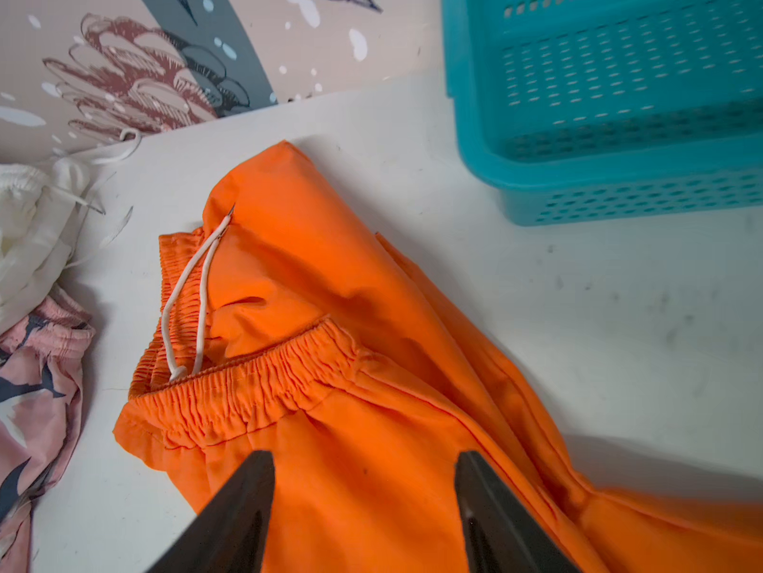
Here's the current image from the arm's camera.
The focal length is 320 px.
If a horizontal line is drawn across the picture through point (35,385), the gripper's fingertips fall below it.
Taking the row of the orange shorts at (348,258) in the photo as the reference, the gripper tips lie below it.
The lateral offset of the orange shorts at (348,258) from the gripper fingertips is 1 cm to the left.
